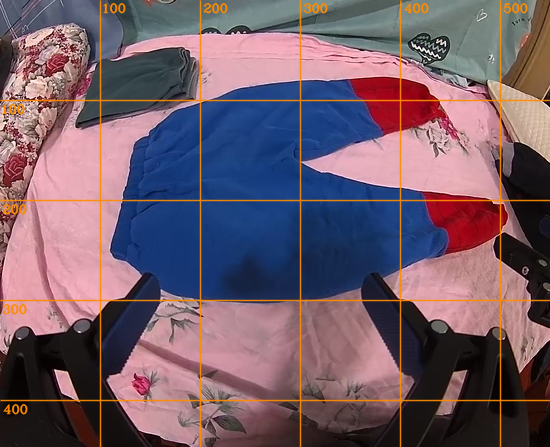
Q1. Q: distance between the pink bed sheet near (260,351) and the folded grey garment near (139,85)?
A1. Roughly 48.9cm

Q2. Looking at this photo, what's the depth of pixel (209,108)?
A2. Roughly 37.9cm

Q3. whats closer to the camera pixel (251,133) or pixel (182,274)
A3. Pixel (182,274)

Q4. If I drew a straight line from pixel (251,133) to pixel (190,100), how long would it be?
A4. Roughly 16.5cm

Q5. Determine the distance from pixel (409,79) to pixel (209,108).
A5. Roughly 48.5cm

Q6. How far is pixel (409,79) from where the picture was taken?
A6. Roughly 47.4cm

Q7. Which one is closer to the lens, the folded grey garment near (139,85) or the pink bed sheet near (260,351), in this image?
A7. The pink bed sheet

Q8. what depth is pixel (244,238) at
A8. Roughly 30.0cm

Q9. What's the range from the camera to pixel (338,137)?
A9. Roughly 37.7cm

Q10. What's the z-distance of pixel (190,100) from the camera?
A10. Roughly 41.3cm

